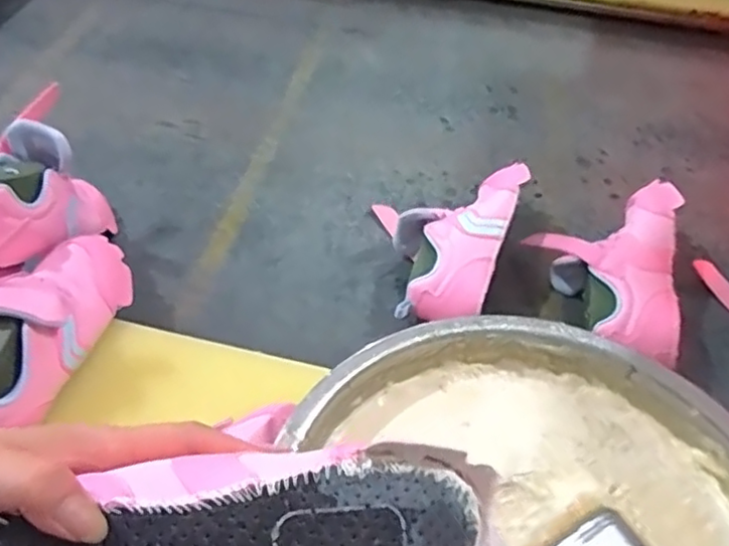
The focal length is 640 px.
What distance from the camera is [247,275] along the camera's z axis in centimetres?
67.3

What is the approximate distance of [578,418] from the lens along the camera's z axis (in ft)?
1.636

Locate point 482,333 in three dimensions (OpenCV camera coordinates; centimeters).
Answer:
(8.6, 4.5, 48.4)

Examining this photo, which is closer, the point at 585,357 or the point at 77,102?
the point at 585,357

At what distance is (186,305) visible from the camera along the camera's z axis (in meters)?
0.646

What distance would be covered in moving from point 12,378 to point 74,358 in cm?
5.7

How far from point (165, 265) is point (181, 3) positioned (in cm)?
51.6

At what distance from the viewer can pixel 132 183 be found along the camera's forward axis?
74.4 cm

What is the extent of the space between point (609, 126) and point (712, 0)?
0.361 m

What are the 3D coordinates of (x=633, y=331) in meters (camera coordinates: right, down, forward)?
(0.247, 0.054, 0.617)

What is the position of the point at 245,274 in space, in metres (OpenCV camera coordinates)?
(-0.127, 0.001, 0.674)

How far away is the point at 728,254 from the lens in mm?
775

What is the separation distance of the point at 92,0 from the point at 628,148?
830mm

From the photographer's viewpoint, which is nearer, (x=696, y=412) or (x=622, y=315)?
(x=696, y=412)

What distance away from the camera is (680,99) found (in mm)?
963

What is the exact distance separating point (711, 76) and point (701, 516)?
77.1 cm

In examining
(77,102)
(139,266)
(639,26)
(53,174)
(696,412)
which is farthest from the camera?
(639,26)

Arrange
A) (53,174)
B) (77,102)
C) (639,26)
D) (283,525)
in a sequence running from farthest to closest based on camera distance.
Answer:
(639,26)
(77,102)
(53,174)
(283,525)

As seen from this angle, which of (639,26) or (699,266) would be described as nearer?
(699,266)

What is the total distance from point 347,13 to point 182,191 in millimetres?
468

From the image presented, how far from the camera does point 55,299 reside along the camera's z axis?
0.496 metres

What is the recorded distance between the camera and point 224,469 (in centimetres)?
28.1

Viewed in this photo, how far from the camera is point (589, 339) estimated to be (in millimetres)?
488
